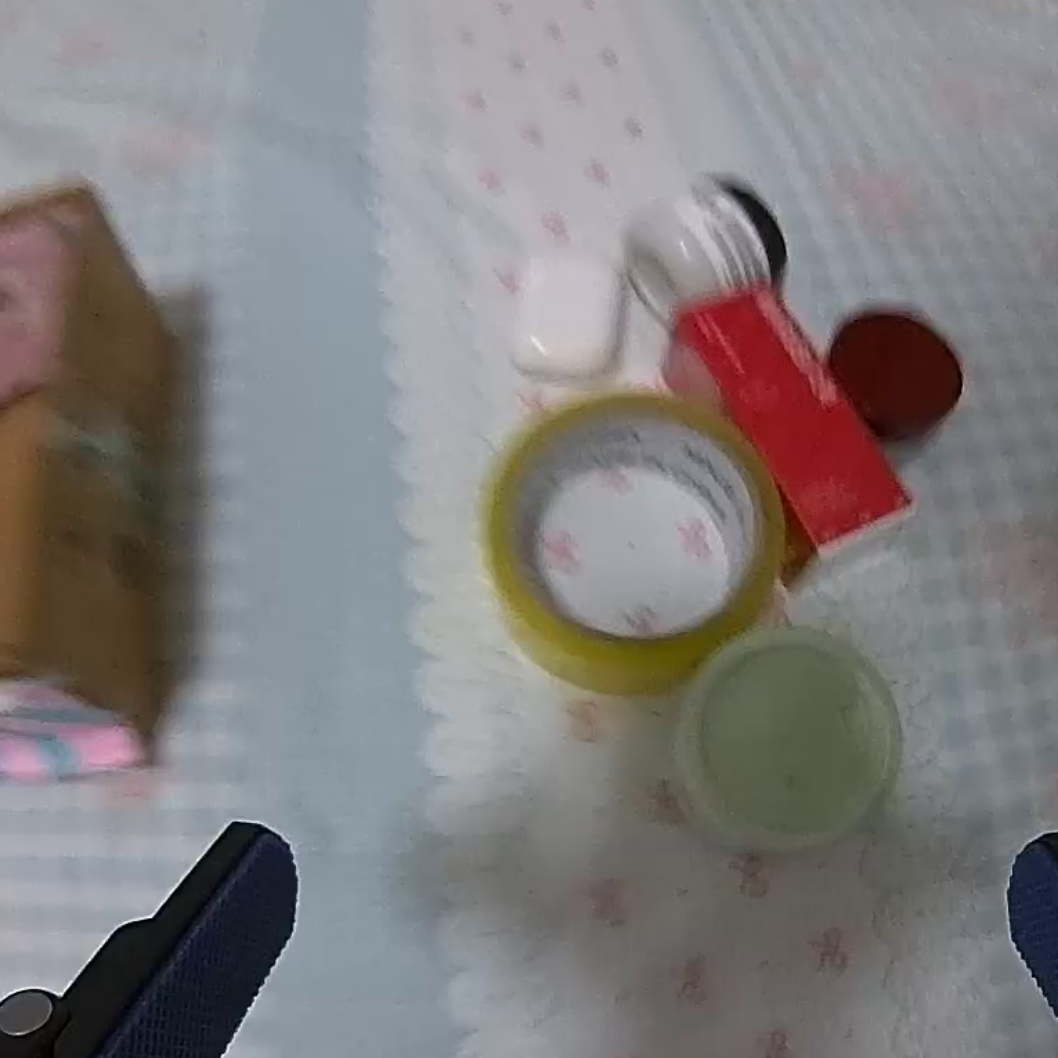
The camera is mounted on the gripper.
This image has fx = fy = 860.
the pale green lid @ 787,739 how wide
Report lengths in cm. Around 7.3 centimetres
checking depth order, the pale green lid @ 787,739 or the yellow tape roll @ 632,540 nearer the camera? The pale green lid
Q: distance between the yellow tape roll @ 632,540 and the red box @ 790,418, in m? Around 0.070 metres
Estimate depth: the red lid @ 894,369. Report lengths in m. Around 0.299 metres
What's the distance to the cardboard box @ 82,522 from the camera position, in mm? Around 218 millimetres
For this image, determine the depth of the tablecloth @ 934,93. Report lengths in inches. Around 16.1 inches
